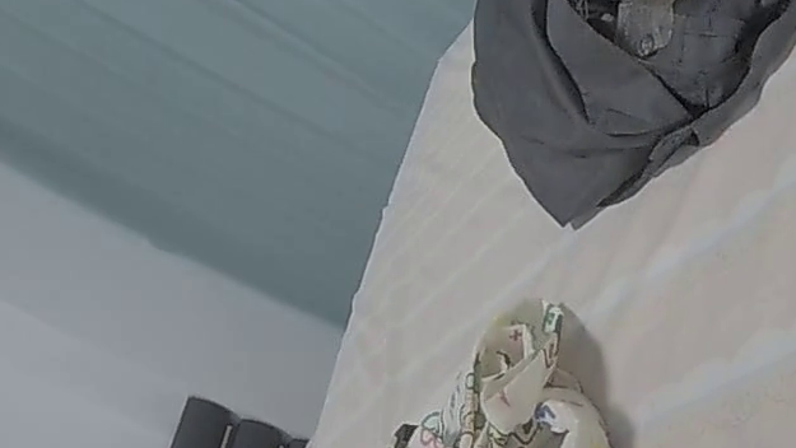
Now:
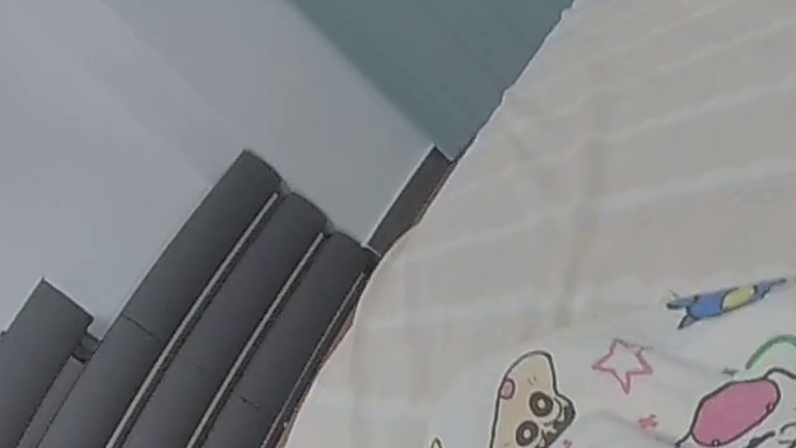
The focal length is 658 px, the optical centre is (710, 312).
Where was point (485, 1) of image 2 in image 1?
[348, 198]
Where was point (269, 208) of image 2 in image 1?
[228, 439]
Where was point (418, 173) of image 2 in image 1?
hidden
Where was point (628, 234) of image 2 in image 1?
[409, 395]
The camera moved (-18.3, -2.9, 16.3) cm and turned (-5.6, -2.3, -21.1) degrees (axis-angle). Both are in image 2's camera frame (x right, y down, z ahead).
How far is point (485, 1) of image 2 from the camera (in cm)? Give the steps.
Match in image 1: (348, 198)
Lens distortion: too large to triangulate
Estimated depth: about 169.4 cm
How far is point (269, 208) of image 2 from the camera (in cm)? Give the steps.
Match in image 1: (228, 439)
Lens distortion: too large to triangulate
Estimated depth: about 168.2 cm
